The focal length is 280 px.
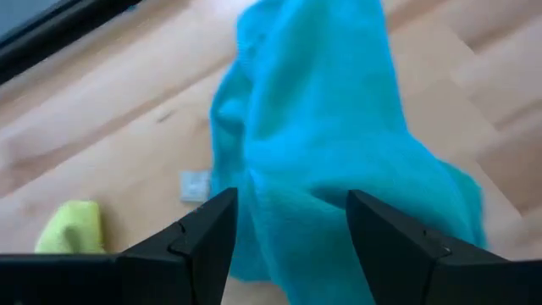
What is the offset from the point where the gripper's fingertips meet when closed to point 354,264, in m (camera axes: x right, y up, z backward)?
(0.028, -0.032, -0.019)

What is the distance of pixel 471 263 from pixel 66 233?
212mm

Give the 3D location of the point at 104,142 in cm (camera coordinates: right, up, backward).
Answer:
(-12.2, 0.9, -19.7)

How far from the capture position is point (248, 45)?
0.181m

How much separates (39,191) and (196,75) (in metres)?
0.141

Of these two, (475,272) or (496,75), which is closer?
(475,272)

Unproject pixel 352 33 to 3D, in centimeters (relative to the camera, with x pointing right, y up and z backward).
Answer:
(5.2, 8.0, -17.9)

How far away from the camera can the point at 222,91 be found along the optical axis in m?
0.182

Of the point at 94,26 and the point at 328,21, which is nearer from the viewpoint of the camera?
the point at 328,21

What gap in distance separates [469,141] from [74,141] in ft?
0.876

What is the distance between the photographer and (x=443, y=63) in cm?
17.5

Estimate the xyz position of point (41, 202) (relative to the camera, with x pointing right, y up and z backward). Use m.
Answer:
(-0.165, -0.034, -0.193)

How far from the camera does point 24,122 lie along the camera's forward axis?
0.696ft

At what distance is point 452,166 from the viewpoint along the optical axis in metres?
0.156

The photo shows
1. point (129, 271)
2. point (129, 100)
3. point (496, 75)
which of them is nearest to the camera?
point (129, 271)

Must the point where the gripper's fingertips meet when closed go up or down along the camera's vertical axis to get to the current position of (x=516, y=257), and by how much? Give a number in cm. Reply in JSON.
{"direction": "down", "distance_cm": 3.5}

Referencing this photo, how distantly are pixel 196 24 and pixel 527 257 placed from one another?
0.844 feet

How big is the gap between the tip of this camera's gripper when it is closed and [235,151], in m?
0.074

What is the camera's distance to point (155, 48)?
0.693ft

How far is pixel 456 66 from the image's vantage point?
17.3 cm

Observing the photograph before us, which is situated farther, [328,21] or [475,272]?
[328,21]

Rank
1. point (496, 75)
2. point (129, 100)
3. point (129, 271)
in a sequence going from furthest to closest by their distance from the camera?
point (129, 100) > point (496, 75) > point (129, 271)

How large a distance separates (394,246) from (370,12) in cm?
16.8

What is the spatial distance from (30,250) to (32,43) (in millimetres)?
161

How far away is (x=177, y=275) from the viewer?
53 millimetres

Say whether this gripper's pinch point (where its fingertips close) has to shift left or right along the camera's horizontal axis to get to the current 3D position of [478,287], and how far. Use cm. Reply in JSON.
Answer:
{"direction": "right", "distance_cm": 2.6}

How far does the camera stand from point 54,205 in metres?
0.190
